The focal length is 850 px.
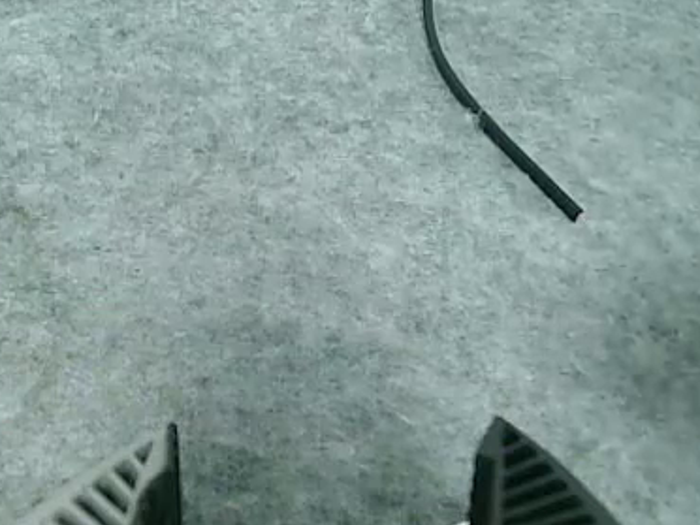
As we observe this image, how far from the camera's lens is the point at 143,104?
261 mm

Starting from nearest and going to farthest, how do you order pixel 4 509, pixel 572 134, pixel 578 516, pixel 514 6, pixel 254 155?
pixel 578 516 → pixel 4 509 → pixel 254 155 → pixel 572 134 → pixel 514 6

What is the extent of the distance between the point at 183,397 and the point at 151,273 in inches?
1.50

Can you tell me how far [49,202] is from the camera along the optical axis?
0.754 ft

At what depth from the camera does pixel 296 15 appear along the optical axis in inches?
11.89

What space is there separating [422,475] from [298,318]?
5.2 centimetres

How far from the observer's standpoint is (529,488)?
11.7 centimetres

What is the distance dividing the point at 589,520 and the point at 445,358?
0.119m

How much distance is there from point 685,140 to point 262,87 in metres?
0.146

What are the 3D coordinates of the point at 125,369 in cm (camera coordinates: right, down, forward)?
(-5.5, 2.6, 20.4)

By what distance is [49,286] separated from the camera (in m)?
0.214

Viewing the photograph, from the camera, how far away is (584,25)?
334mm

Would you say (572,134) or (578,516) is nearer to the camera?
(578,516)

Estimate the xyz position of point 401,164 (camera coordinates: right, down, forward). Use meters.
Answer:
(0.016, -0.030, 0.268)

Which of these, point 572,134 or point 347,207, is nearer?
point 347,207

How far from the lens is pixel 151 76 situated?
26.9 cm

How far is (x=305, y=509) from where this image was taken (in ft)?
0.636

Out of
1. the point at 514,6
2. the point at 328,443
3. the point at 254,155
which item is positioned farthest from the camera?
the point at 514,6

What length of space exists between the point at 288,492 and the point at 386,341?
2.01 inches

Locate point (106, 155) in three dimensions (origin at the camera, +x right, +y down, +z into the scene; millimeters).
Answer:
(-71, -32, 245)

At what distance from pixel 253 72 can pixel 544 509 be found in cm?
20.1

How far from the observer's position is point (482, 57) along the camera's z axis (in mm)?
310

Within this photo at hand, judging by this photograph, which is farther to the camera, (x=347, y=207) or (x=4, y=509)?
(x=347, y=207)
